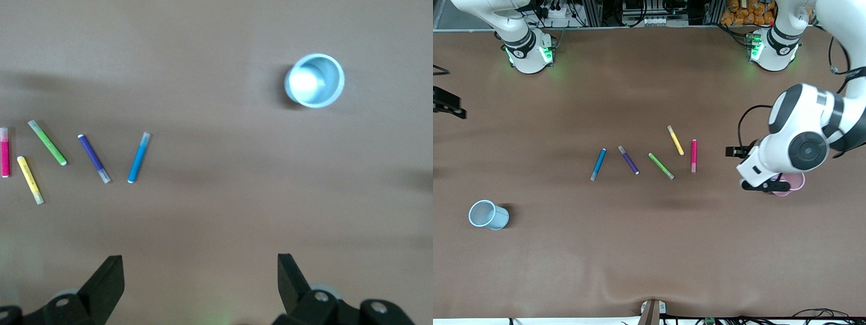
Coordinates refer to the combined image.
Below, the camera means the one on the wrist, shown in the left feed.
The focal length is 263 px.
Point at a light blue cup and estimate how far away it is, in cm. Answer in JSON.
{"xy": [315, 80], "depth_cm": 53.3}
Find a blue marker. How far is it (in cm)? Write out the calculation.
Pixel: (138, 158)
Opposite edges: (130, 183), (148, 132)
Size in pixels = √((148 − 130)² + (183 − 132)²) = 54 px
Physical size ≈ 13.4 cm
Depth = focal length × physical size ÷ size in pixels = 263 × 13.4 ÷ 54 = 65.3 cm
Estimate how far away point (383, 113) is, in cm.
53.2
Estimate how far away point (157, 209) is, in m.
0.66
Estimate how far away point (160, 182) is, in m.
0.64
